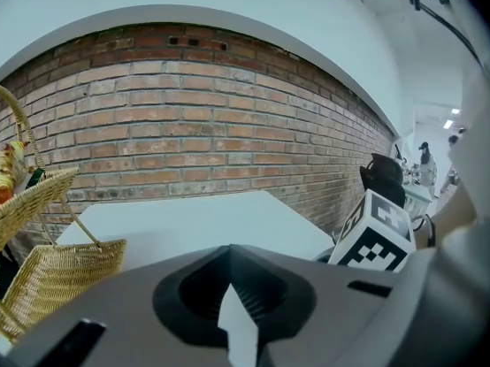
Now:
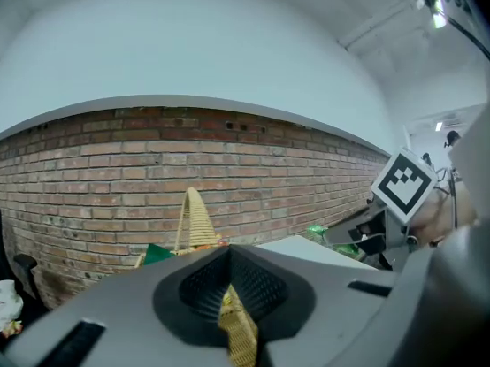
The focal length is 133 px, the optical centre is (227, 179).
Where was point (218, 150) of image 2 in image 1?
[154, 71]
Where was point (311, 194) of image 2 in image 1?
[289, 141]
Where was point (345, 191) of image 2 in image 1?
[335, 149]
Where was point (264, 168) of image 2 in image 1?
[220, 95]
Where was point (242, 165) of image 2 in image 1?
[186, 89]
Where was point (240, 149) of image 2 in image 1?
[184, 69]
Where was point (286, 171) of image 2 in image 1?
[253, 103]
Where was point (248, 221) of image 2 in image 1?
[192, 164]
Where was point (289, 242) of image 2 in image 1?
[249, 197]
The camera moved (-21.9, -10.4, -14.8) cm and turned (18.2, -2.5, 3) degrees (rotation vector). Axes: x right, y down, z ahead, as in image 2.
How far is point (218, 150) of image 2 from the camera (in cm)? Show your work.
Match in image 1: (154, 71)
Lens distortion: too large to triangulate
Estimated depth ≈ 62.8 cm
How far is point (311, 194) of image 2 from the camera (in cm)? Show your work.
Match in image 1: (289, 141)
Lens distortion: too large to triangulate
Estimated depth ≈ 79.9 cm
